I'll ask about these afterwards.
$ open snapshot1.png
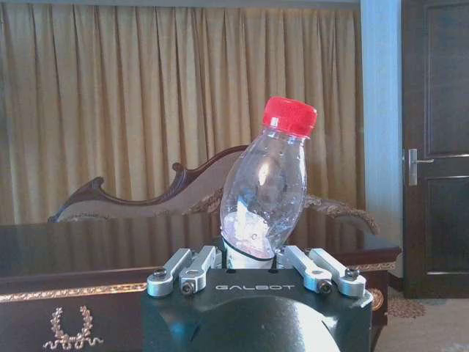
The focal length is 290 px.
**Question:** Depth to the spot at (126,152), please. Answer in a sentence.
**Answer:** The distance between the camera and the spot at (126,152) comes out to 253 cm.

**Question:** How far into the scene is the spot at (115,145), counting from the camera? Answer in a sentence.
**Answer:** In this image, the depth of the spot at (115,145) is roughly 250 cm.

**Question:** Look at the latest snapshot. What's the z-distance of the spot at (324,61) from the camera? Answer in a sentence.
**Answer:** Seen from the camera, the spot at (324,61) lies at a depth of 272 cm.

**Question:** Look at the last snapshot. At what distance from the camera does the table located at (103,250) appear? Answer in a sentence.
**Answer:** In camera coordinates, the table located at (103,250) has a depth of 58 cm.

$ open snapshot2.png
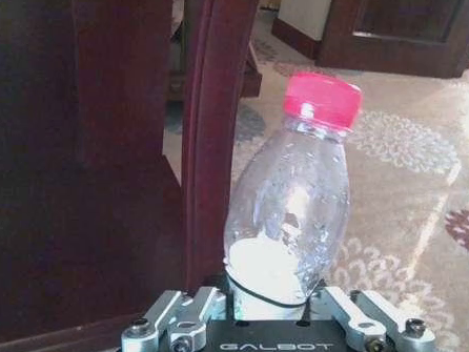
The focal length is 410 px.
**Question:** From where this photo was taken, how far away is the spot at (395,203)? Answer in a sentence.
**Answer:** The distance between the lens and the spot at (395,203) is 113 cm.

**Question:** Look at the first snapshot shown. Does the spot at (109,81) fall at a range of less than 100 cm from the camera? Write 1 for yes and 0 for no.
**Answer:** 0

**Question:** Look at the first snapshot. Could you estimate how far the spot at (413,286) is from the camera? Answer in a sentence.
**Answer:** Measured from the camera, the spot at (413,286) is 190 cm away.

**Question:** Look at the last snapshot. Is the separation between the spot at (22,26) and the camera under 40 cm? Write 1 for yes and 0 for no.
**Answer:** 0

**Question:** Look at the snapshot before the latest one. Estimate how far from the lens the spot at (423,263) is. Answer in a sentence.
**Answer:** The distance between the camera and the spot at (423,263) comes out to 189 cm.

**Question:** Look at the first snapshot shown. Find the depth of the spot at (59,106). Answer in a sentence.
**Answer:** The depth of the spot at (59,106) is 244 cm.

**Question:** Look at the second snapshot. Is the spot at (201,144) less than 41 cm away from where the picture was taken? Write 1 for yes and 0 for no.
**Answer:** 0

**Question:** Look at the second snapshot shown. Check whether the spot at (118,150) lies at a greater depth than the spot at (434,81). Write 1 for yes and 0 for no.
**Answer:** 0

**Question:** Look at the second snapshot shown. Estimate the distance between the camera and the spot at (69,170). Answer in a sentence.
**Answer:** The range from the camera to the spot at (69,170) is 90 cm.

